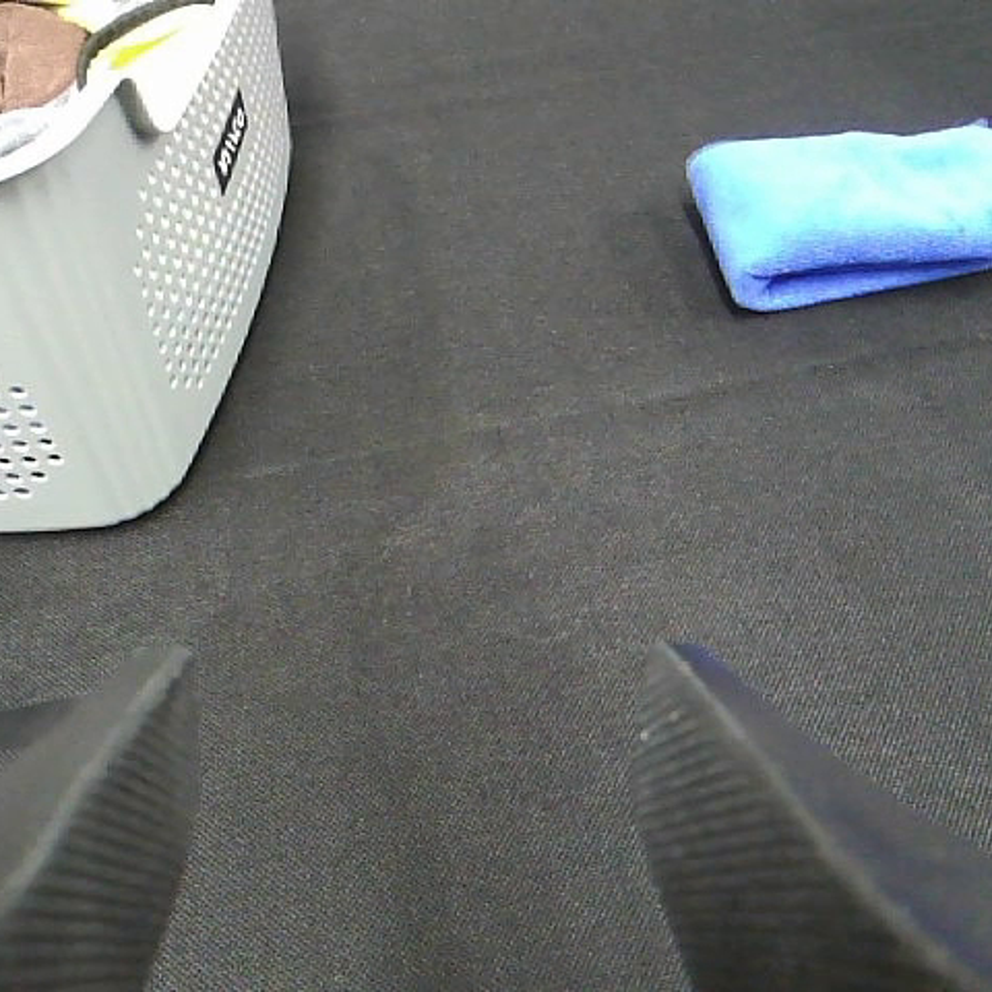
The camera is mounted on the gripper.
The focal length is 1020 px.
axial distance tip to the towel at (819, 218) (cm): 40
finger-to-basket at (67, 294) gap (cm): 28
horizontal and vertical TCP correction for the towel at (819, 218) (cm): right by 20 and up by 0
